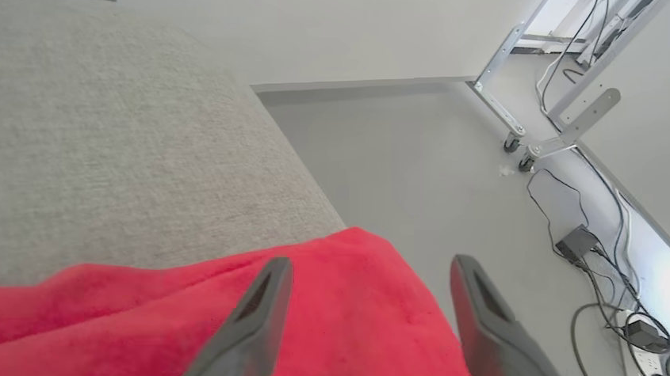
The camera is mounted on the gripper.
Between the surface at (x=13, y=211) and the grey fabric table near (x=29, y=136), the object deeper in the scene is the grey fabric table near (x=29, y=136).
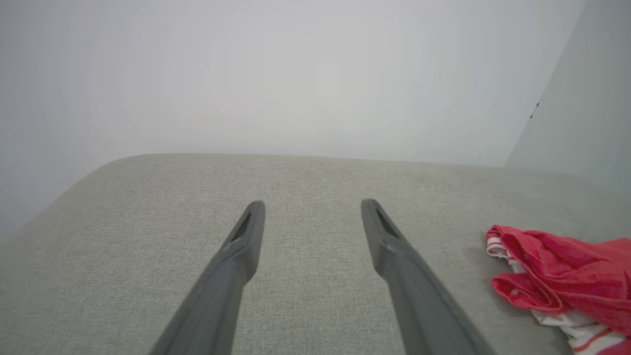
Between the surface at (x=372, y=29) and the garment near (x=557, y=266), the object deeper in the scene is the surface at (x=372, y=29).
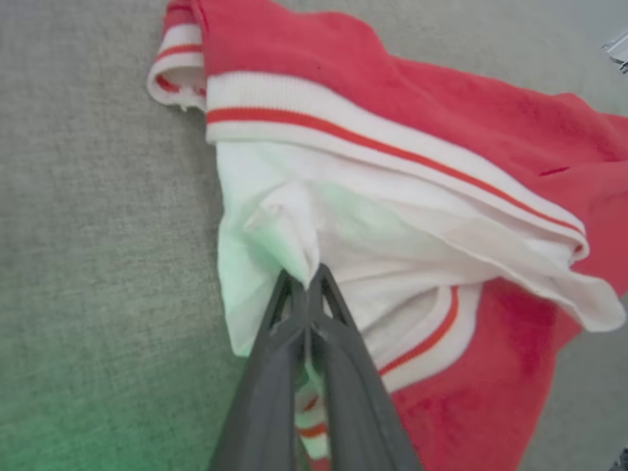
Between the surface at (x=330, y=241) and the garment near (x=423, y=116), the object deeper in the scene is the garment near (x=423, y=116).
